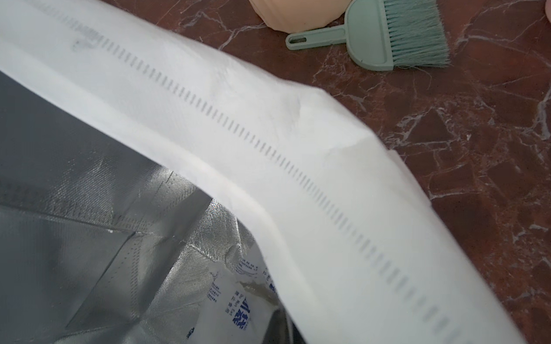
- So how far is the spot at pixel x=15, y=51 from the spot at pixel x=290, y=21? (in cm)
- 33.0 cm
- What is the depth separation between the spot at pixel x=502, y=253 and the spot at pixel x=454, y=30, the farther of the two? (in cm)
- 7.9 cm
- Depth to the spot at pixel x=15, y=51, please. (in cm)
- 9.3 cm
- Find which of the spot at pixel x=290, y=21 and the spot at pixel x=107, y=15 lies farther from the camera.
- the spot at pixel x=290, y=21
